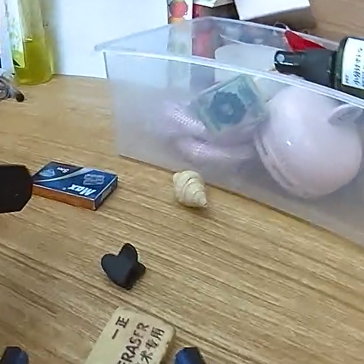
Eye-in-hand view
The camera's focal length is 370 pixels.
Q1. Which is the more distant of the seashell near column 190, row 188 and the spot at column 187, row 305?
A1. The seashell near column 190, row 188.

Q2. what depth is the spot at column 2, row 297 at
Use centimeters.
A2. 14.0cm.

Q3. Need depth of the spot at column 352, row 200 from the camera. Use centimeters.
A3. 17.4cm.

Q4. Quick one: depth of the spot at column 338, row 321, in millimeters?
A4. 145mm.

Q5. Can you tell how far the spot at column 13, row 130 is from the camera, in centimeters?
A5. 27.7cm.

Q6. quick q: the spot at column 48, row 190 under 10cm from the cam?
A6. No.

